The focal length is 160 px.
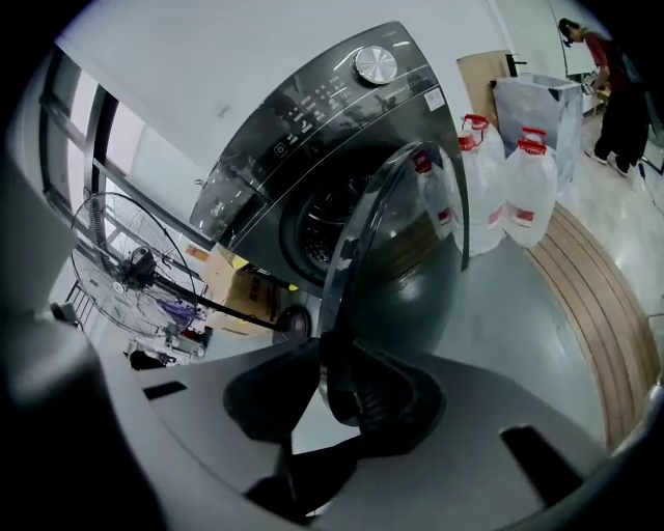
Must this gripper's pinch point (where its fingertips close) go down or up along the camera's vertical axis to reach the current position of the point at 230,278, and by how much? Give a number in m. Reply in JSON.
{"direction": "down", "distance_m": 0.059}

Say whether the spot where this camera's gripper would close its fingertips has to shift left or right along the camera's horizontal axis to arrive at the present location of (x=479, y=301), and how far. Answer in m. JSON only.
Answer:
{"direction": "right", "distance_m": 0.624}

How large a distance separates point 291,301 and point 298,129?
127.0 centimetres

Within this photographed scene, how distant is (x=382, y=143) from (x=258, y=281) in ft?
4.470

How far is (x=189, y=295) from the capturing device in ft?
2.097

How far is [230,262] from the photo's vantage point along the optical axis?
1151mm

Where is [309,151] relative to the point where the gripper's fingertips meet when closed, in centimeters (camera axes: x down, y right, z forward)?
(-23.7, -3.5, 11.8)

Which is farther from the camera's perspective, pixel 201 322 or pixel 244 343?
pixel 201 322

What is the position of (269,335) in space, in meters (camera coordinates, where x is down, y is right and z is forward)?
(0.631, -0.582, 1.259)

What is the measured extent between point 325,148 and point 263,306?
4.244 ft

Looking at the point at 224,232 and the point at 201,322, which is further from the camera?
the point at 201,322

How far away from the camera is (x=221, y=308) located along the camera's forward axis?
30.21 inches

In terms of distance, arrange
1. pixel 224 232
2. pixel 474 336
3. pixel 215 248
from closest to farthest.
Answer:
1. pixel 224 232
2. pixel 474 336
3. pixel 215 248

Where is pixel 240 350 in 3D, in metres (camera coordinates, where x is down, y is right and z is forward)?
(0.950, -1.050, 1.457)

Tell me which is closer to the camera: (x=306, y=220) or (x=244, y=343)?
(x=306, y=220)

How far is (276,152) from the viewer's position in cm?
21.8

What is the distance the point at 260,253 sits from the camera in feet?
1.299

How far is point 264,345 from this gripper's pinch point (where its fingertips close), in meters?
1.465

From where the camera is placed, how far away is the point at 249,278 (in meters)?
1.226

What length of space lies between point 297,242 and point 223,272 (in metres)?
1.187

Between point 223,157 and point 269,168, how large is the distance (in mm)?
87

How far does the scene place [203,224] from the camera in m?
0.305

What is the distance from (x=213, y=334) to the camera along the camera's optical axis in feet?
7.190

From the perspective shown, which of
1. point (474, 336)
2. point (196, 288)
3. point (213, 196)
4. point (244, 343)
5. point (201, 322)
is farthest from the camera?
point (201, 322)

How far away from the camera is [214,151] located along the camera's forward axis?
68.9cm

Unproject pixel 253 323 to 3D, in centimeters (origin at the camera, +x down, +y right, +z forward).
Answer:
(37.7, -52.1, 90.5)

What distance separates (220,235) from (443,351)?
884mm
